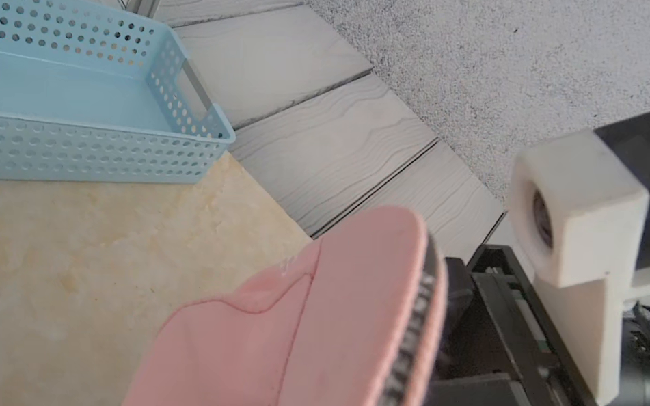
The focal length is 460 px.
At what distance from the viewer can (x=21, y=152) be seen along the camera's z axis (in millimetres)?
381

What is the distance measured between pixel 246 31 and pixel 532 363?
24.86 inches

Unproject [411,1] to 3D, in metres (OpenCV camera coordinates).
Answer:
(0.101, -0.230, 0.640)

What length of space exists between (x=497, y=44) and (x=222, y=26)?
14.71 inches

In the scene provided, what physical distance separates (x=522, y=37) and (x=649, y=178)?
1.770 ft

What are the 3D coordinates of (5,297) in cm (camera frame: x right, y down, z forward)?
(-26.3, 7.2, 33.7)

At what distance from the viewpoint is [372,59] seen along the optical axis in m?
0.671

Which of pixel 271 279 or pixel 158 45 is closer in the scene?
pixel 271 279

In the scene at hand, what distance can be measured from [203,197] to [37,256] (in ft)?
0.792

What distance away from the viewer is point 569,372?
17.1cm

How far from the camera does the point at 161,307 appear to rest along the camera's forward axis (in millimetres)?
434

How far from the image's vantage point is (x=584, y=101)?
61.4cm

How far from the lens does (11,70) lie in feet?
1.586

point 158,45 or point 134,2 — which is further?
point 134,2

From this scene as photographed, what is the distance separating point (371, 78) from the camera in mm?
675

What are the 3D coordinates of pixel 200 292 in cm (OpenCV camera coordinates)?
(-13.8, 9.4, 48.3)

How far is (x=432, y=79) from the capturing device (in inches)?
25.82

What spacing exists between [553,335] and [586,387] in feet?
0.064

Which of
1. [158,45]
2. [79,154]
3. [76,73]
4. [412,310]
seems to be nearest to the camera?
[412,310]

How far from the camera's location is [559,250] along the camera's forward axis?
132 millimetres

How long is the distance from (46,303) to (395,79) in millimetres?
507

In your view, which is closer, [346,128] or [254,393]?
[254,393]

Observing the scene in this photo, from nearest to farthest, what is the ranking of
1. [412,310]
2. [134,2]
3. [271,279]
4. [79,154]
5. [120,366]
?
[412,310] → [271,279] → [120,366] → [79,154] → [134,2]
